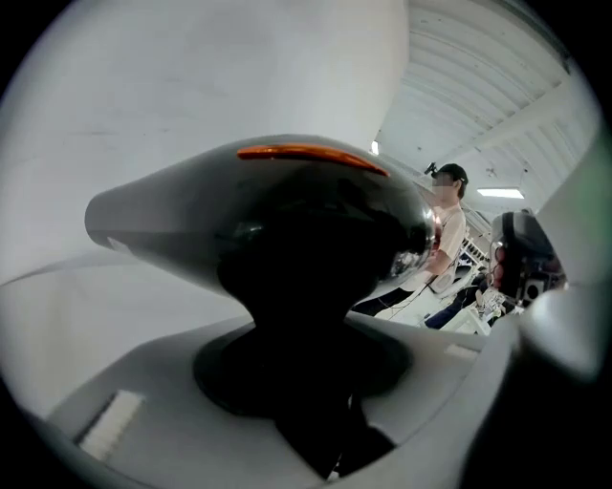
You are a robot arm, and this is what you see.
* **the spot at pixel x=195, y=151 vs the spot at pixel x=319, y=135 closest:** spot at pixel x=195, y=151
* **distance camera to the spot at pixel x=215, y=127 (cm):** 20.3
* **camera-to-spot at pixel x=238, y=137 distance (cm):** 25.5
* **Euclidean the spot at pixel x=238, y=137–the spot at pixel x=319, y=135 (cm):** 36.5
